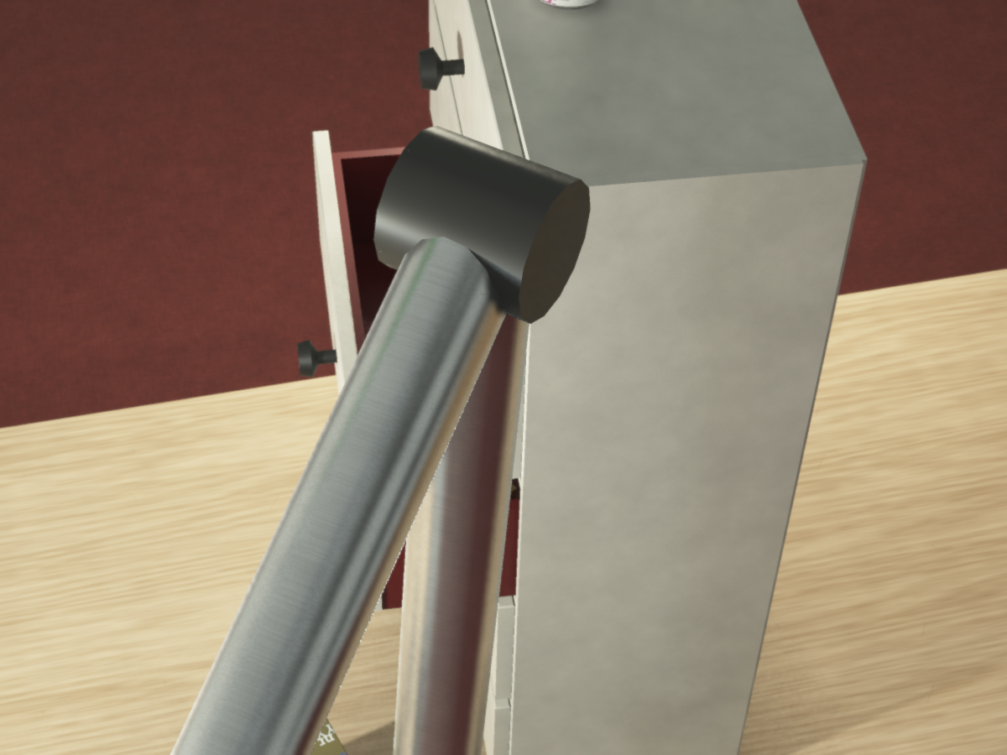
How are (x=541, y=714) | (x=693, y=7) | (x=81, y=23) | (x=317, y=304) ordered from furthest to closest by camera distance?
(x=81, y=23) > (x=317, y=304) > (x=541, y=714) > (x=693, y=7)

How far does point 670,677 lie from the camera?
4.398 ft

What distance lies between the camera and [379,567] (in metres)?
0.779

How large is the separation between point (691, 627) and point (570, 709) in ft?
0.398

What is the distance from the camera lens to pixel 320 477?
0.783m

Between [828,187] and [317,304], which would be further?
[317,304]

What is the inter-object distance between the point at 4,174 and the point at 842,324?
1.776 metres

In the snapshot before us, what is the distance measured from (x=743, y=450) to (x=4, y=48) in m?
2.522

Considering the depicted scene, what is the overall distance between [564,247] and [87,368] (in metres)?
2.065

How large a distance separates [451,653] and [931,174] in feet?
7.679

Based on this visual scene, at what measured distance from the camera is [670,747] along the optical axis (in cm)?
141.3

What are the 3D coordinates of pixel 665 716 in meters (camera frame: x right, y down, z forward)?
(0.123, 0.258, 1.379)

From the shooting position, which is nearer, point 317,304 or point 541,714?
point 541,714

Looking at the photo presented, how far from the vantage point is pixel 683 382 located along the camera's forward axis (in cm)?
110.5

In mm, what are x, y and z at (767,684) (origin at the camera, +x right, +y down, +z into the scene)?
(222, 259, 1526)

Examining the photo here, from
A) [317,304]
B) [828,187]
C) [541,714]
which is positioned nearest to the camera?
[828,187]

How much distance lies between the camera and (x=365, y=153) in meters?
1.437

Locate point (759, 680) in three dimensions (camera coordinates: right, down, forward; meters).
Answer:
(0.215, 0.256, 1.528)

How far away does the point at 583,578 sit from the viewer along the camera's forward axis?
1.235m

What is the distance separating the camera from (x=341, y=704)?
1.504 metres

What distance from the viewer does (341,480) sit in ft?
2.552

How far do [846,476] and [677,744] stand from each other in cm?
38.3
